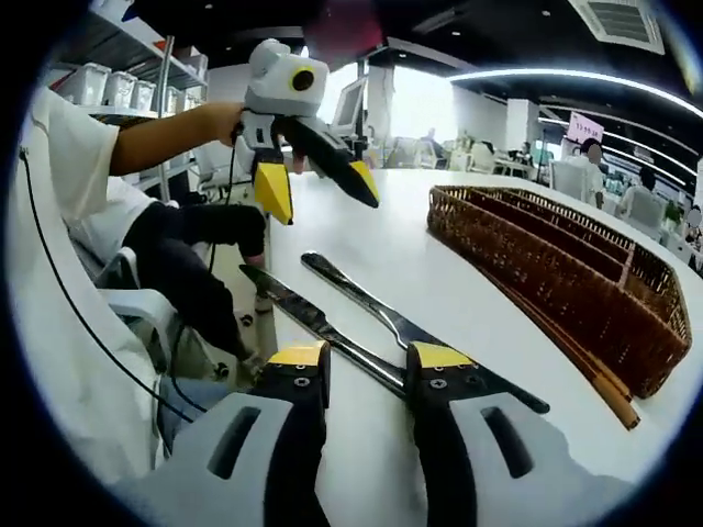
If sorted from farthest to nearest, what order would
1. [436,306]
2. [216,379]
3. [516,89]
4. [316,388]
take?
[516,89]
[216,379]
[436,306]
[316,388]

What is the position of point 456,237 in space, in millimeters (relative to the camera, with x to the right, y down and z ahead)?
(103, -8, 249)

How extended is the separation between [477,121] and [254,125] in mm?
5497

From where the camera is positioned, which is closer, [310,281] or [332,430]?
[332,430]

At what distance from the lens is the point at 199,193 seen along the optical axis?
2440 mm

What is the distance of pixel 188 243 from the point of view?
701mm

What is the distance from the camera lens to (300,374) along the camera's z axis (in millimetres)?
76

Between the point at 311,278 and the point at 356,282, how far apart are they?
3.8 cm

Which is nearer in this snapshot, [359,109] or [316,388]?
[316,388]

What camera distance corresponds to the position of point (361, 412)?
8.9 centimetres

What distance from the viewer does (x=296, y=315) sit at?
147 millimetres

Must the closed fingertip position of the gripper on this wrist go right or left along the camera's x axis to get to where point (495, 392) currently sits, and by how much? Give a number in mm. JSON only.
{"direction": "right", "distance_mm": 36}

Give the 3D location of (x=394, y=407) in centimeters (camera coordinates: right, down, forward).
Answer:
(1.4, 7.8, 9.1)

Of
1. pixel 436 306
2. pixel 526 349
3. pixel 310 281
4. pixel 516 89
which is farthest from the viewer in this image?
pixel 516 89

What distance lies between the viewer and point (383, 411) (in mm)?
89

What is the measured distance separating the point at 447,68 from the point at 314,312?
5.33 metres

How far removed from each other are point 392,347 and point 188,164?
119.30 inches

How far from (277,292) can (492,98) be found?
6.12 metres

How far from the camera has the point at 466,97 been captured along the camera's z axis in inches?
158.00

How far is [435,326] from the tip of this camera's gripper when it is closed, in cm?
3.9

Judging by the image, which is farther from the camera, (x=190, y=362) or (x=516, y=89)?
(x=516, y=89)

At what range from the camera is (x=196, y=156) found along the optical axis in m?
2.19

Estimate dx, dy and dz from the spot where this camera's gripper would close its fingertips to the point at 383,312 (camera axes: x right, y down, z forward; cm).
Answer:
(0.2, -0.9, 2.6)

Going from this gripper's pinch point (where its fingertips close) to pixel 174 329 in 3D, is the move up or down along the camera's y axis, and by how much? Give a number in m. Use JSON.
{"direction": "down", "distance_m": 0.110}

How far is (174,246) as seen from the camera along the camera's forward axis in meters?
0.52

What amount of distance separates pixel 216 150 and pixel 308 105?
11.905 feet

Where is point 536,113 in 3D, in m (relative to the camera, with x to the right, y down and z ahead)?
(3.969, -3.029, 3.623)
